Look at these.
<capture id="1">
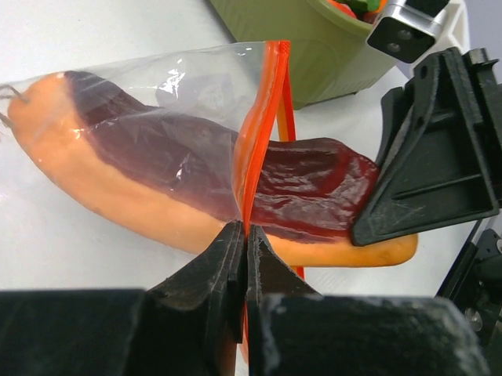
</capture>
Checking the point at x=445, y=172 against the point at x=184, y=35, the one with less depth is the point at x=445, y=172.
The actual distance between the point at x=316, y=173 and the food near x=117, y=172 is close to 117 millimeters.
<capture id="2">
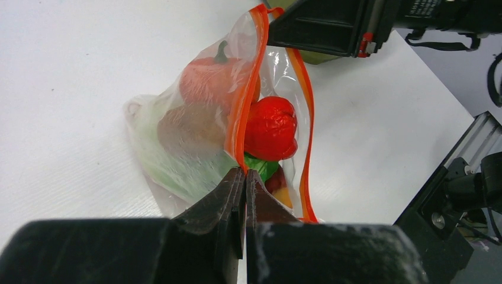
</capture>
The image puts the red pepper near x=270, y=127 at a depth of 177 millimeters.
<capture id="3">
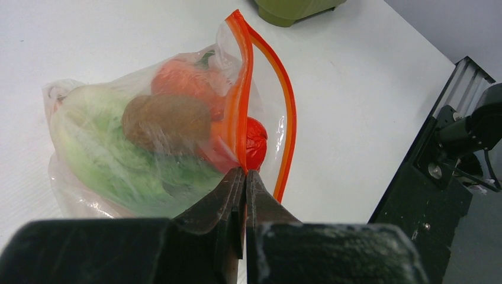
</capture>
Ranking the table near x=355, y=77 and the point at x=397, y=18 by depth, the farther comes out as the point at x=397, y=18.
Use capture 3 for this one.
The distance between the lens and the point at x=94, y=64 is 347 millimeters.
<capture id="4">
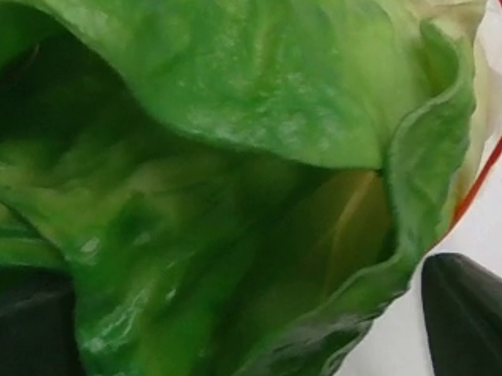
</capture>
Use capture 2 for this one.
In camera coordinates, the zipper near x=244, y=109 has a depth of 153 millimeters.
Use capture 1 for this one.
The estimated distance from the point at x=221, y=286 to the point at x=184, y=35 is 481 millimeters.
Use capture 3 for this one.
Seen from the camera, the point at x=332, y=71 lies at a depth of 481 millimeters.
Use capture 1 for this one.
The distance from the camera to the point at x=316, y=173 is 209 millimeters.
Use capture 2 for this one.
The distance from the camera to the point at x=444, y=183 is 505 millimeters.
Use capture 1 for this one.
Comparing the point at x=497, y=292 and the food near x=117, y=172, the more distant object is the point at x=497, y=292.
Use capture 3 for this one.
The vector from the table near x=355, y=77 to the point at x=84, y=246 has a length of 528 millimeters.
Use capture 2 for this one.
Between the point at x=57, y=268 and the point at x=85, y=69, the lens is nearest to the point at x=57, y=268.
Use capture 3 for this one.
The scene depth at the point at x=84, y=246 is 32 millimeters.
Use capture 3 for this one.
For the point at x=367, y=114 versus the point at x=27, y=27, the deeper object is the point at x=367, y=114.
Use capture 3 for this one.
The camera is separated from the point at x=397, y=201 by 411 millimeters.
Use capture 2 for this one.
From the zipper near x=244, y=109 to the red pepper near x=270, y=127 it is 31 millimeters.
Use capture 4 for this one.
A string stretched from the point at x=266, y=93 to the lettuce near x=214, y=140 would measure 11 millimeters.
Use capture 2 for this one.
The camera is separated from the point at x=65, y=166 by 322 millimeters.
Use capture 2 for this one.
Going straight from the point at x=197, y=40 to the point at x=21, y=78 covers 260 millimeters.
